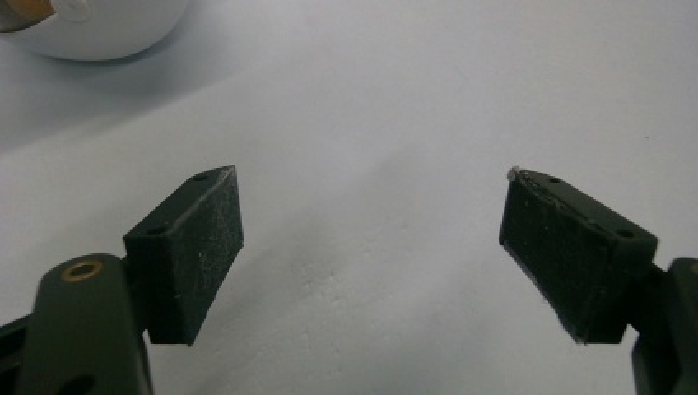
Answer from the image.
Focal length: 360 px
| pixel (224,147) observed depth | 15.4 cm |
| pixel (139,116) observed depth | 15.3 cm |
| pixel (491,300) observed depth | 14.5 cm |
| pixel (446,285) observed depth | 14.5 cm |
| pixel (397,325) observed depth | 13.6 cm |
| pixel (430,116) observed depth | 17.6 cm |
